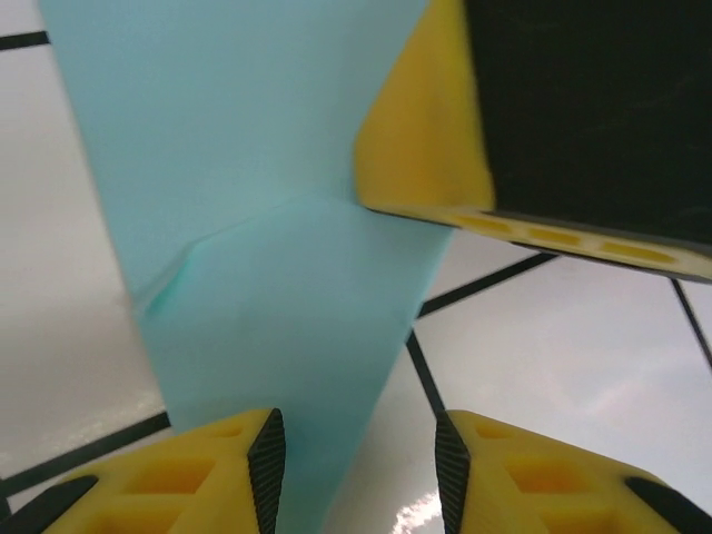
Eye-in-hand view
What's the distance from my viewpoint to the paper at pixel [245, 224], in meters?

0.117 m

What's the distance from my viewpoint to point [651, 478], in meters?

0.064 m

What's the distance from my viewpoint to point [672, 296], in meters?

0.151 m

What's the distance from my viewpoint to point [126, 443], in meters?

0.100 m

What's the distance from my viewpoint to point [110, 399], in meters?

0.101 m

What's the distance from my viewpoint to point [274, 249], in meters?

0.118 m

